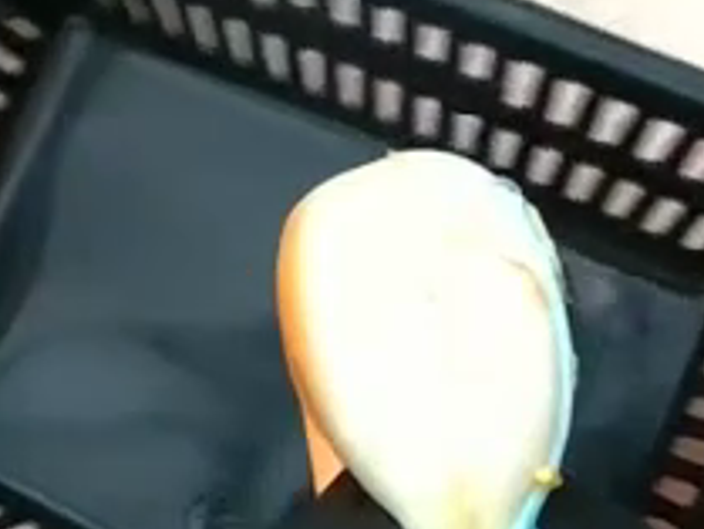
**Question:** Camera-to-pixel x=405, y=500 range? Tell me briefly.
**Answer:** It's roughly 3.5 inches from the lens.

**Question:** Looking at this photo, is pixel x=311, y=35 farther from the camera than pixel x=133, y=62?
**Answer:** nope

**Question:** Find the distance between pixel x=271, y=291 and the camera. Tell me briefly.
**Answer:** Close to 7.6 inches.

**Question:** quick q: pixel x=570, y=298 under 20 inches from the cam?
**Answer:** yep

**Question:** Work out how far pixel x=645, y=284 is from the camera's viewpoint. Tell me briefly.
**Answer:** 7.3 inches.

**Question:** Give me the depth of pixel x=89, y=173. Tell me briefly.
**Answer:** 7.8 inches.

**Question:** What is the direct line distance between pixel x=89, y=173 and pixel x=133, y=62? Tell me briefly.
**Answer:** I'd say 0.9 inches.

